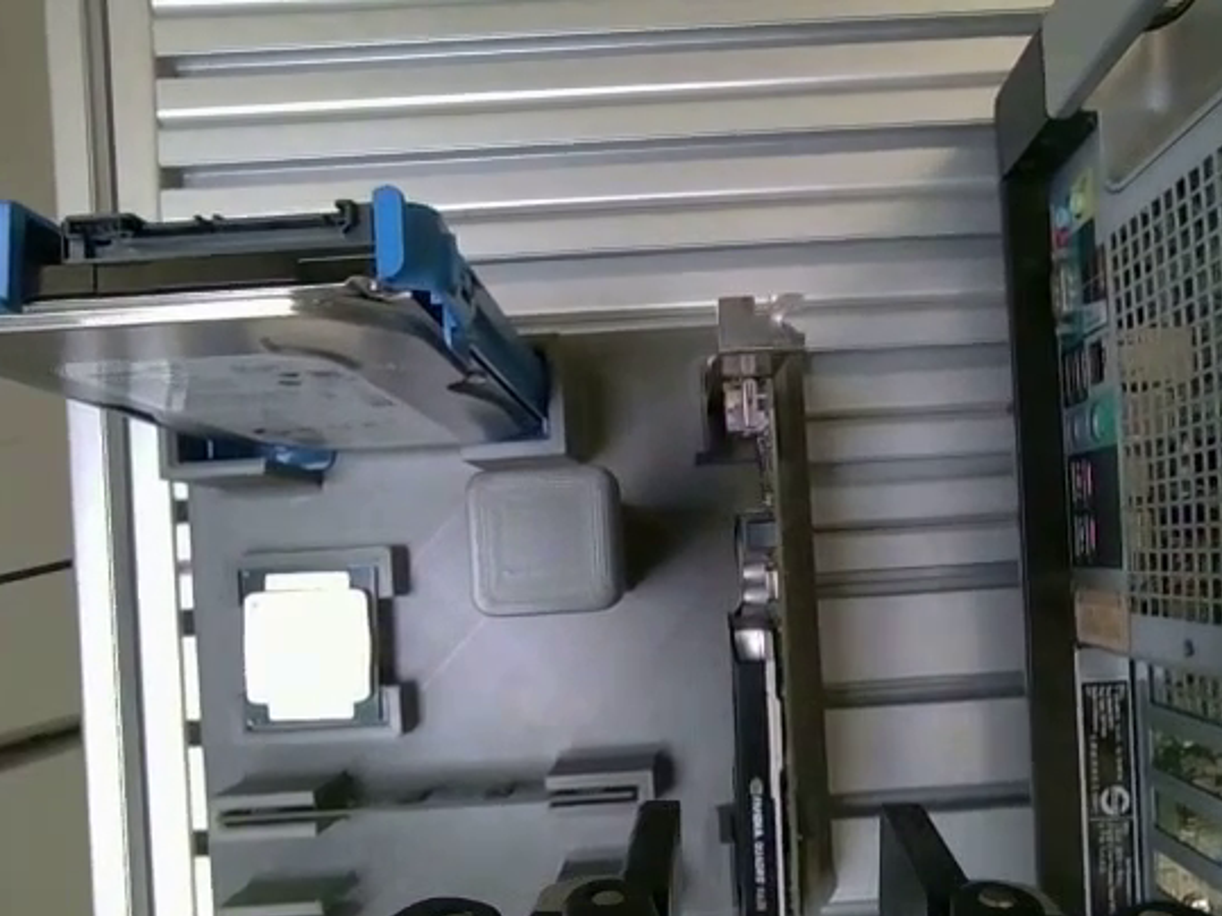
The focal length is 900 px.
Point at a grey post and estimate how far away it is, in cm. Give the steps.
Pixel: (545, 538)
Endpoints: (469, 544), (621, 536)
Size in pixels = sqrt((621 - 469)^2 + (544 - 536)^2) = 152 px
Physical size: about 2.9 cm
Depth = focal length * physical size / size in pixels = 900 * 2.9 / 152 = 17.2 cm
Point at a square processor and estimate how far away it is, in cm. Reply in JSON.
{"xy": [309, 649], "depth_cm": 29.6}
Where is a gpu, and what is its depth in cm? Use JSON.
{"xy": [760, 681], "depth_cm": 23.8}
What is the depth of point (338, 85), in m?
0.32
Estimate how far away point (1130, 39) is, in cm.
22.3
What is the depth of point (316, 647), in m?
0.30
